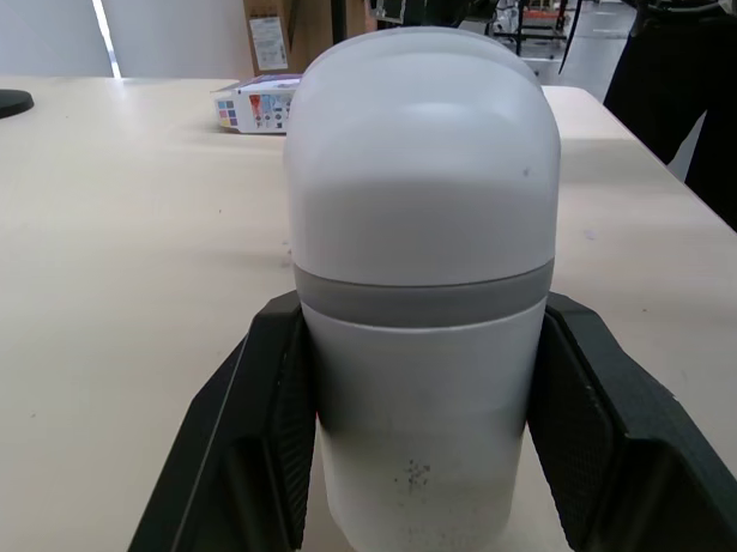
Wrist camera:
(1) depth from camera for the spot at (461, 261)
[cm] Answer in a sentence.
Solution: The spot at (461, 261) is at a depth of 6.4 centimeters.
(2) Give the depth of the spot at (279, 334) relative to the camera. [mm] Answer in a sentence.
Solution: The distance between the lens and the spot at (279, 334) is 74 millimeters.
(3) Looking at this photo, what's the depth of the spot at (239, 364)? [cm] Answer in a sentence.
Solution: From where the picture was taken, the spot at (239, 364) is about 6.9 centimeters away.
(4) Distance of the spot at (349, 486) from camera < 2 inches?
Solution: no
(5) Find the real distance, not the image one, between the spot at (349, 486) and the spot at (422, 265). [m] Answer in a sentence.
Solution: In the real scene, the spot at (349, 486) and the spot at (422, 265) are separated by 0.048 meters, point to point.
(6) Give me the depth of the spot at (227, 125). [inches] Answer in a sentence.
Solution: The spot at (227, 125) lies at roughly 15.5 inches from the camera.
